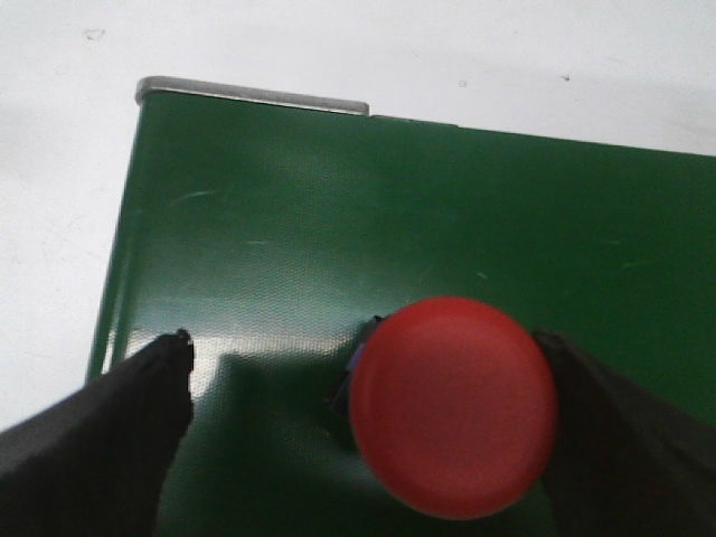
Query: What's the distance from my viewpoint to point (246, 457), in centimeters?
Result: 16.2 centimeters
Query: Check whether the distance from the camera to point (340, 25) is below 20 centimeters.
Result: No
Query: Tell me whether point (578, 374) is closer to the camera than point (693, 245).
Result: Yes
Query: From the camera's point of view, is point (458, 81) more than 20 centimeters away?
Result: Yes
Query: Please tell me whether point (342, 58) or point (165, 172) is farther from the camera.
Result: Point (342, 58)
Query: Between point (458, 81) and point (578, 374), how far is it, in centimeters?
Result: 21.6 centimeters
